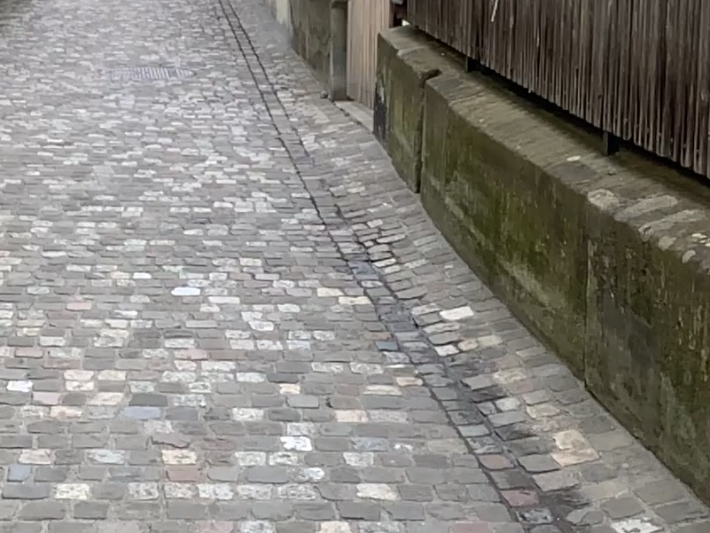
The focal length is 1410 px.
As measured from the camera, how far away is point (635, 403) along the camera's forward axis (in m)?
3.77

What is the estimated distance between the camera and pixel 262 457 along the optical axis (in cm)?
358

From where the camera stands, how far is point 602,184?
158 inches

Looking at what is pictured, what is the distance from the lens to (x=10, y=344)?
4.34m

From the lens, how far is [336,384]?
4.14m

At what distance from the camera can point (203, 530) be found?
3143 millimetres
